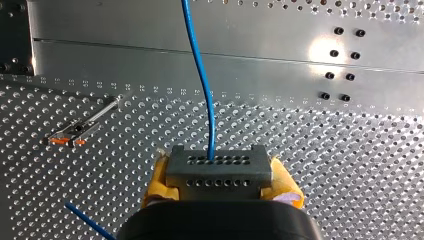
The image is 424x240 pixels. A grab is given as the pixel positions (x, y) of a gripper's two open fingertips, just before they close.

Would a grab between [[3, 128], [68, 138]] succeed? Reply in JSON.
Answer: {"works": false, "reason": "finger_hits_object"}

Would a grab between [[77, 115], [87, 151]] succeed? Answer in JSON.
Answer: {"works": true}

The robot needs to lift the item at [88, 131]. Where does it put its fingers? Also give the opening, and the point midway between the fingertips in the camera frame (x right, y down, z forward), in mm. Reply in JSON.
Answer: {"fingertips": [[67, 116], [81, 147]], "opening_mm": 35, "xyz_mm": [-146, 4, 316]}

